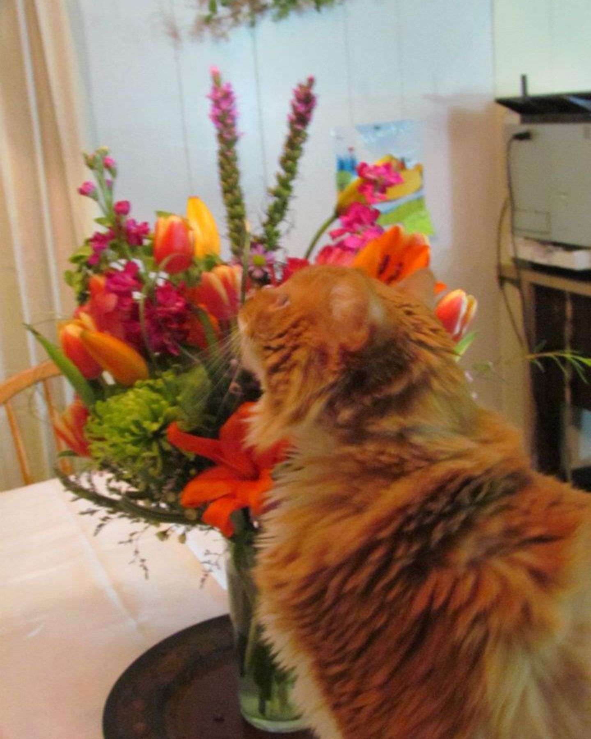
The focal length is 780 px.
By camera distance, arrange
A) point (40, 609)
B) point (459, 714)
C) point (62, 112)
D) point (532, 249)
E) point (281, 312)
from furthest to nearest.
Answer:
point (532, 249) > point (62, 112) > point (40, 609) > point (281, 312) > point (459, 714)

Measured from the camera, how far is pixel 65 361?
0.77 m

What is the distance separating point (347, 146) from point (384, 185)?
1.63 meters

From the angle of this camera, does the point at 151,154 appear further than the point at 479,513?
Yes

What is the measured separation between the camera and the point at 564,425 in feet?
8.57

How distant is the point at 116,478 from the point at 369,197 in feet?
1.26

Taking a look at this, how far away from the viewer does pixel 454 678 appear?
0.55 metres

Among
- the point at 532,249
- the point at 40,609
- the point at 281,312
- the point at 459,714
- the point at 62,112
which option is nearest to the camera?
the point at 459,714

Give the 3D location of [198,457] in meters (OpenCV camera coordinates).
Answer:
(-0.09, 0.09, 0.75)

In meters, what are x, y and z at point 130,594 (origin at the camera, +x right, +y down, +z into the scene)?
(-0.24, 0.33, 1.15)

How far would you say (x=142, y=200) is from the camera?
2117 millimetres

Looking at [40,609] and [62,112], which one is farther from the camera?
[62,112]

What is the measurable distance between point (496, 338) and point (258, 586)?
224 centimetres

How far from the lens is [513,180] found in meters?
2.47

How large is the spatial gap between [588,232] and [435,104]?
648mm

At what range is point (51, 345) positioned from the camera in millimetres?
782

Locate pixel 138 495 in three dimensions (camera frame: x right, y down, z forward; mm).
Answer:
(-160, 128, 788)

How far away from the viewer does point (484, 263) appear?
2.66 meters

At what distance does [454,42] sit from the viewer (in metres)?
2.41

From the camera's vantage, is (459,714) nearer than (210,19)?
Yes

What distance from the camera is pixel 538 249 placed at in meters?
2.40

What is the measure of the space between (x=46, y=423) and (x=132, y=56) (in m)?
0.99

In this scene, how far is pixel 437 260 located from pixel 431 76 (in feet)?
1.90
